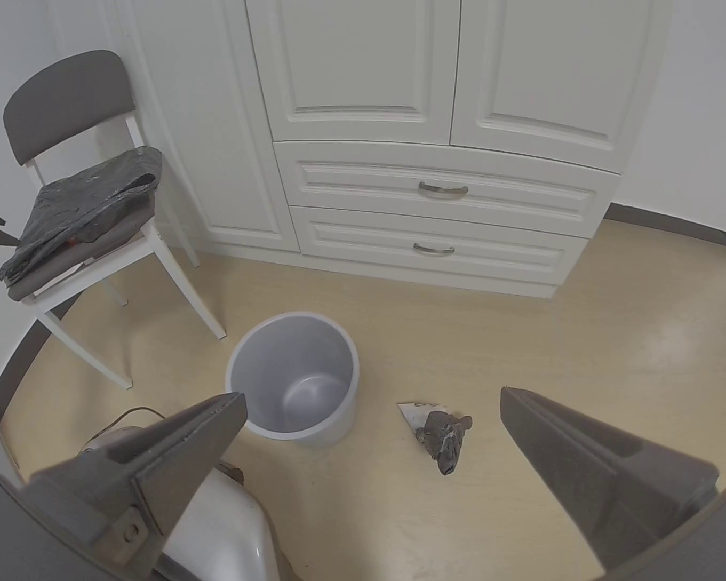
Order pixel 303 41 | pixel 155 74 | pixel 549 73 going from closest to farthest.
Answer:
pixel 549 73 < pixel 303 41 < pixel 155 74

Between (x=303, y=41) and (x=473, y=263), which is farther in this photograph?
(x=473, y=263)

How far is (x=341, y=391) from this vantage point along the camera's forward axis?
0.65 m

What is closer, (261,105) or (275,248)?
(261,105)

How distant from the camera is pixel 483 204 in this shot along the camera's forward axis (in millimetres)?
576

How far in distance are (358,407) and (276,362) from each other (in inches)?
8.58

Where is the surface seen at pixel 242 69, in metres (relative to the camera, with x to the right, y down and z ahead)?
(-0.257, -0.455, 0.442)

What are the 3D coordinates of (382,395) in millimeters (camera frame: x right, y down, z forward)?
(45, 249, 645)

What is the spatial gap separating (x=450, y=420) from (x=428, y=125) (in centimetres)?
55.5

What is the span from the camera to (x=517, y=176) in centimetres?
49.9

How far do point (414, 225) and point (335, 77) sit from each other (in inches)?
15.23

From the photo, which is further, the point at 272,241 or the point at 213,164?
the point at 272,241

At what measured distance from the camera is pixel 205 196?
757 millimetres

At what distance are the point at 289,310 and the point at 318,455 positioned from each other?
1.361 ft

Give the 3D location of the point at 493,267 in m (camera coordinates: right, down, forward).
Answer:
(0.359, -0.058, 0.718)

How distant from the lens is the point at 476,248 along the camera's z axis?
682 mm

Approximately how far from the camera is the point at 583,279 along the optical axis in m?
0.81

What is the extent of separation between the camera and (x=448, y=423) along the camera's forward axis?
1.508 ft

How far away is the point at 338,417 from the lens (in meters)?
0.40

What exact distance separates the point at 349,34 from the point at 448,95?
0.21 meters

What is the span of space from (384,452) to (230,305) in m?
0.62

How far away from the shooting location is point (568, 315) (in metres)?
0.73

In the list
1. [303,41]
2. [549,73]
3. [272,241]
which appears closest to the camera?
[549,73]
